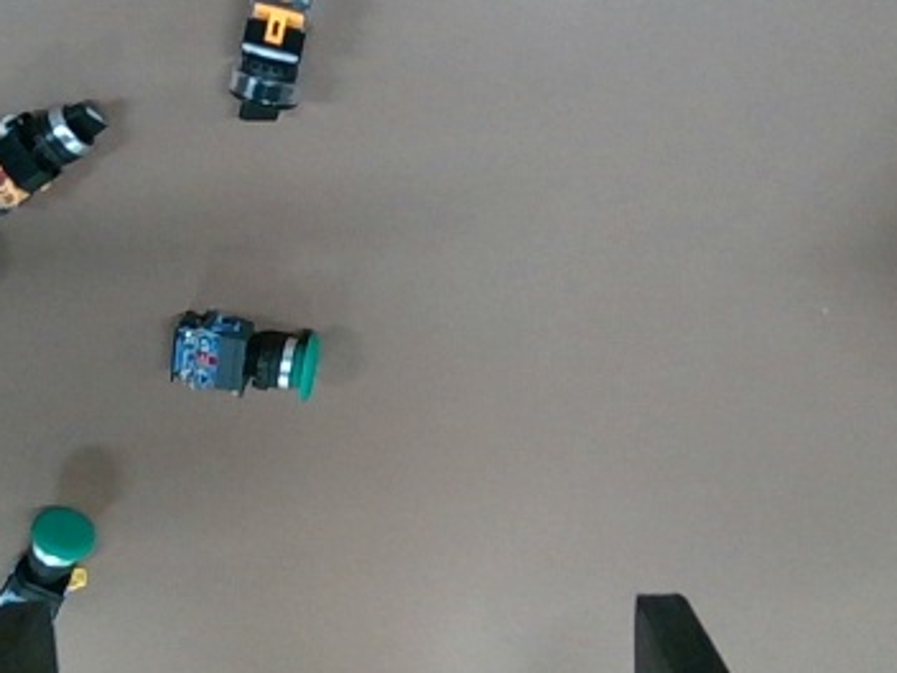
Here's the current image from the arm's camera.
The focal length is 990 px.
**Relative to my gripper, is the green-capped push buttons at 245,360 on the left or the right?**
Left.

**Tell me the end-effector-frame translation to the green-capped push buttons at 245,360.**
Left 7.6 cm; down 4.2 cm; forward 37.6 cm.

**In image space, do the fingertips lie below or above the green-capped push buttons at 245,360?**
Below.

